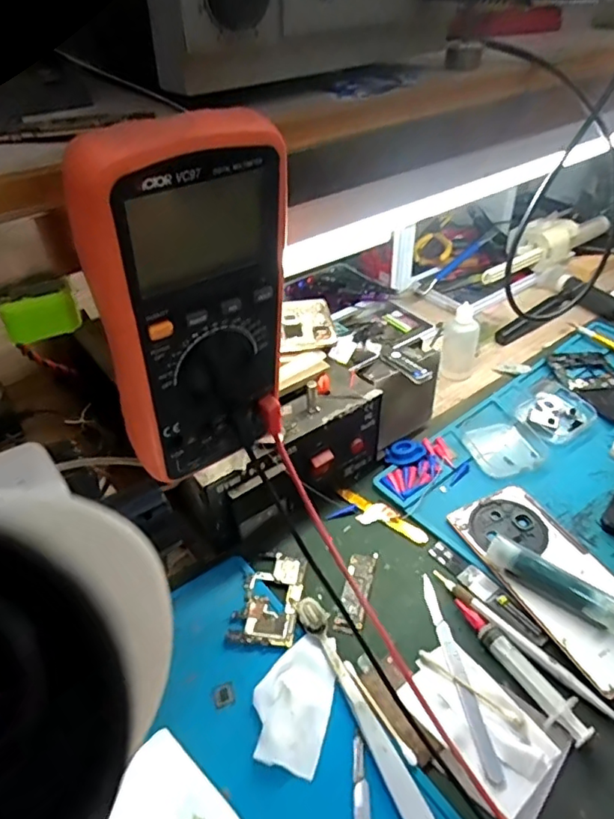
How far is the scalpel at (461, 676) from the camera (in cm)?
37.0
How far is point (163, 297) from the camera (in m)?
0.255
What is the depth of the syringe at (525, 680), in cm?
36.5
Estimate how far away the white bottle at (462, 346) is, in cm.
59.4
